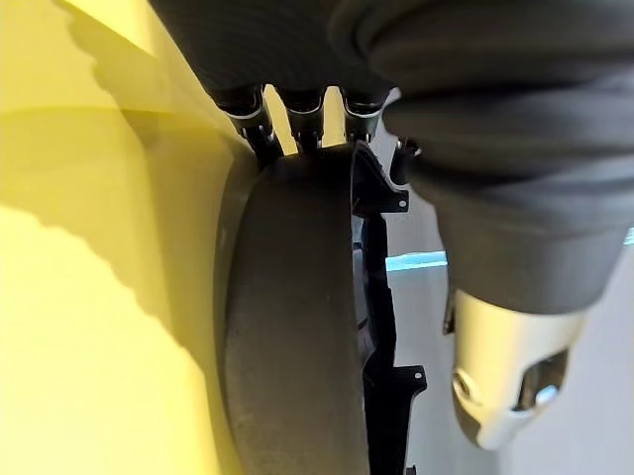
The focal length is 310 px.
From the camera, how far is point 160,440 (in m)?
0.114

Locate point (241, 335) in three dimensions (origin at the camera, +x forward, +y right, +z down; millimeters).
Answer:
(135, -36, 35)

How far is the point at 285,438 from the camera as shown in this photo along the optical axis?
0.407 feet

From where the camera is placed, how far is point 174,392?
120 mm

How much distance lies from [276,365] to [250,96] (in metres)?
0.104

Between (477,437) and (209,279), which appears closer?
(477,437)

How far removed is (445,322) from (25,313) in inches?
4.50

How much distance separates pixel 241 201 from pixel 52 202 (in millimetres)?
82

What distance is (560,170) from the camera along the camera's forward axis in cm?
4.9

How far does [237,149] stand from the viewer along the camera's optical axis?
0.533 feet

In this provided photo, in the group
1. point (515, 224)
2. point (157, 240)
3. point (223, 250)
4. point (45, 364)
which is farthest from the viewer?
point (223, 250)

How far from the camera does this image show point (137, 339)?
109 mm

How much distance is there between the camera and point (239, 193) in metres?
0.162

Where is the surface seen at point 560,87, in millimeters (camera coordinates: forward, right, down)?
(44, 33, -24)

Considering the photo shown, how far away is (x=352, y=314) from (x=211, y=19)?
97mm

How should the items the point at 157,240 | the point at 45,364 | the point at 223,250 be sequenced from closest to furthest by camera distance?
the point at 45,364 → the point at 157,240 → the point at 223,250

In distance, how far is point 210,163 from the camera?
14.6cm

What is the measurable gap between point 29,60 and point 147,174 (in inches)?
1.69

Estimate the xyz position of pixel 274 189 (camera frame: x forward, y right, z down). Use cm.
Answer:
(14.5, -2.3, -3.1)

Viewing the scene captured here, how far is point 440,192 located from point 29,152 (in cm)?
10.9

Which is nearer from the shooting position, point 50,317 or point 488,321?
point 488,321

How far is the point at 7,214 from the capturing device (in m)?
0.081

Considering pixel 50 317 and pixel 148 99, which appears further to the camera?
pixel 148 99
